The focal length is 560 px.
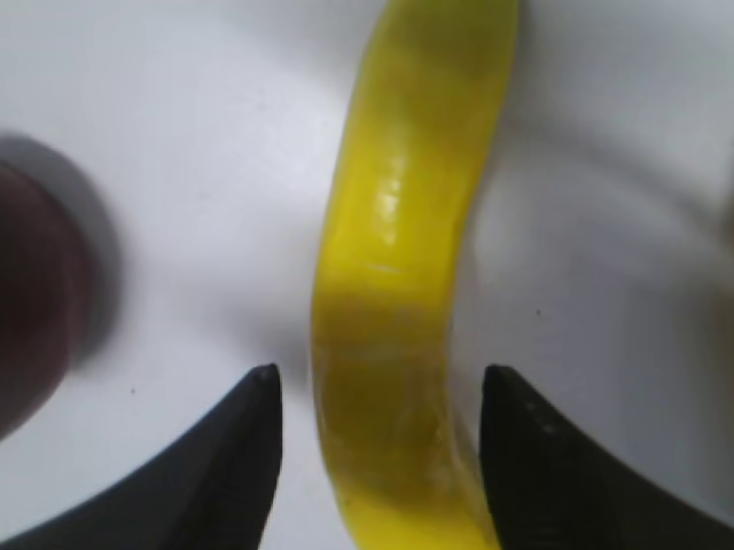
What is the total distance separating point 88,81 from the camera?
13.3 cm

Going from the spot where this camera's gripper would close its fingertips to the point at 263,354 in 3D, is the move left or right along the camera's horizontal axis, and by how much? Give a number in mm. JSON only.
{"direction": "left", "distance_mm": 30}

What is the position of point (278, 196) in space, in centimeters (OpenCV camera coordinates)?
(-2.2, -1.5, 13.5)

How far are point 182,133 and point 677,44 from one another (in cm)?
11.0

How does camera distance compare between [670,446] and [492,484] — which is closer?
[492,484]

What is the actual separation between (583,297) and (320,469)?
3.23 inches

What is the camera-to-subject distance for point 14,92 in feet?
0.44

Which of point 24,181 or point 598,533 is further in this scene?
point 24,181

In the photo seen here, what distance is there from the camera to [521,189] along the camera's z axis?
5.02 inches

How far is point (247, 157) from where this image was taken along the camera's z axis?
0.13 metres

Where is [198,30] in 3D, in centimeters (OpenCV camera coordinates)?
(-3.9, -5.2, 12.8)

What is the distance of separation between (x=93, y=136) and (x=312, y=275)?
0.06 meters

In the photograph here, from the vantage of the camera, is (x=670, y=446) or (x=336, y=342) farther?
(x=670, y=446)

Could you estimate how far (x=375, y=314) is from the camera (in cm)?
11.1

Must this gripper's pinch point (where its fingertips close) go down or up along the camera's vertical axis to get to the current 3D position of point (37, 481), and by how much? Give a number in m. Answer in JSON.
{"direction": "down", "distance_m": 0.031}

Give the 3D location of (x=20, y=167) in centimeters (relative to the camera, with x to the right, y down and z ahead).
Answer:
(-8.6, -2.3, 14.0)

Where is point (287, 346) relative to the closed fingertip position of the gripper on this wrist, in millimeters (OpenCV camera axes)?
(-23, -10, 24)

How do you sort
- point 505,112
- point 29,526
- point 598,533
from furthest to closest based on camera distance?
point 29,526, point 505,112, point 598,533

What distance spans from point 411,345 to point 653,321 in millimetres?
61

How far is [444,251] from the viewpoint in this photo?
4.39 inches

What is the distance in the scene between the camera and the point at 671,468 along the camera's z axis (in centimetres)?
14.1

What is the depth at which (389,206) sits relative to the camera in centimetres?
10.8

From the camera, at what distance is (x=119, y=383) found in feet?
0.50

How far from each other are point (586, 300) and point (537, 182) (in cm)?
3.0

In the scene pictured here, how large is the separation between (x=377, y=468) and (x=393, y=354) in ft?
0.09

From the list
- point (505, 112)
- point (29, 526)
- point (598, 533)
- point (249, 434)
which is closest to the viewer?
point (598, 533)

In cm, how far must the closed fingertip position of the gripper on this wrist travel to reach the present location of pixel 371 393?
0.8
